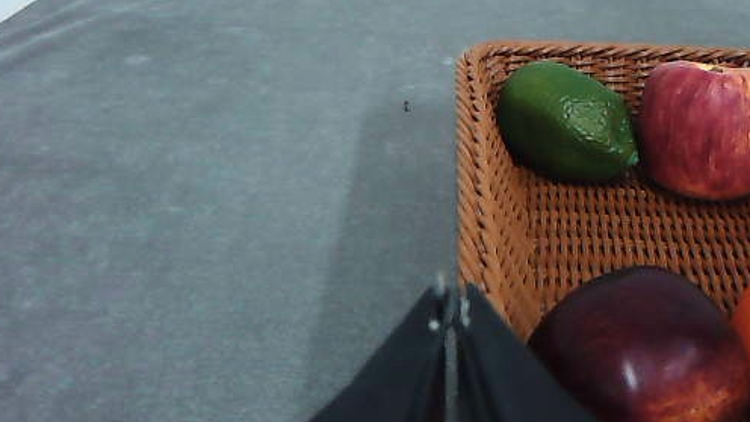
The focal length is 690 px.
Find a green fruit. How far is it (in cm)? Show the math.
Pixel: (564, 120)
Opposite edges: (500, 90), (637, 163)
Size in the image = √((637 − 500)² + (163 − 90)²) = 155 px
Physical size ≈ 8.3 cm
Depth = focal length × physical size ÷ size in the image = 690 × 8.3 ÷ 155 = 36.9 cm
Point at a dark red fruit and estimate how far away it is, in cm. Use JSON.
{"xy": [641, 357], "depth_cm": 19.9}
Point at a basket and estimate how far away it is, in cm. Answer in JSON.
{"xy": [590, 235], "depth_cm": 34.0}
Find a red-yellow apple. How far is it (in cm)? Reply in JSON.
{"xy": [709, 126], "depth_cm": 33.1}
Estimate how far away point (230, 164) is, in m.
0.40
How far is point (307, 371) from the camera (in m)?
0.27
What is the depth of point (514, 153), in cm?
38.7
